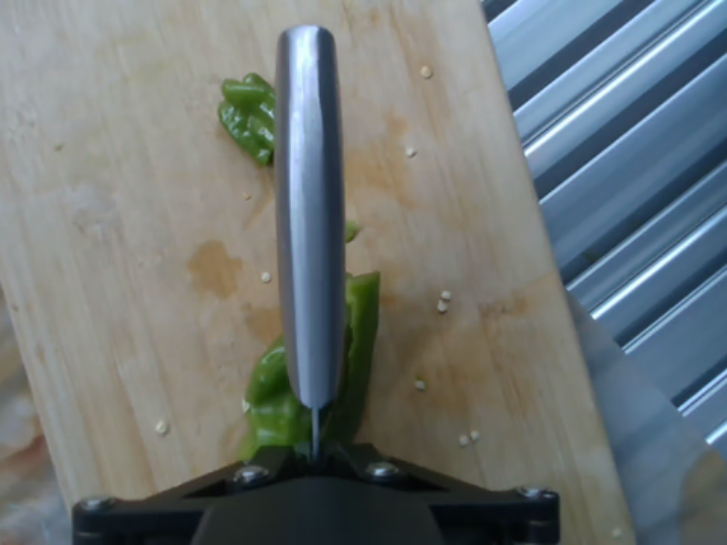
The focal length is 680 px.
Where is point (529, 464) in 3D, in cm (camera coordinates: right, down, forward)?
(7.2, 8.4, 30.5)

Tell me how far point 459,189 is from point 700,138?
0.120 m

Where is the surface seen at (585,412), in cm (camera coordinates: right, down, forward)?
(9.7, 6.1, 30.6)

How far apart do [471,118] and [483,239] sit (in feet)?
0.175

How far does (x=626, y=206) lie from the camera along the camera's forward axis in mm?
326

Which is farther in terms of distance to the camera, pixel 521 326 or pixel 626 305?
pixel 626 305

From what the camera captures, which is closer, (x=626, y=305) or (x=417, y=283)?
(x=417, y=283)

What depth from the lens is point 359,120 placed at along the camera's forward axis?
0.984ft

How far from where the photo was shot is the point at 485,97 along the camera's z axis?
303mm

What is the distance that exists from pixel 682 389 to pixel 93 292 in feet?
0.894

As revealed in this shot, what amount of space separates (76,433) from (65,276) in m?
0.069

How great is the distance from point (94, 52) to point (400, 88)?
13.5 centimetres

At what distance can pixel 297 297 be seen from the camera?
5.92 inches

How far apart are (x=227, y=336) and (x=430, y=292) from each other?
9.1 cm

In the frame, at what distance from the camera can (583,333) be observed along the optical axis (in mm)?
324

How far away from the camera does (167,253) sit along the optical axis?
0.297 m

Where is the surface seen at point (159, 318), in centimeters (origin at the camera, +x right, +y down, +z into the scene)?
(-8.9, 2.0, 29.7)

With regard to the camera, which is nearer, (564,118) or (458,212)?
(458,212)

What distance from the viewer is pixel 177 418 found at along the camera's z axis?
0.977 ft

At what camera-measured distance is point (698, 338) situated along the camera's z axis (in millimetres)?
329

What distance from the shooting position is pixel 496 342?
304mm
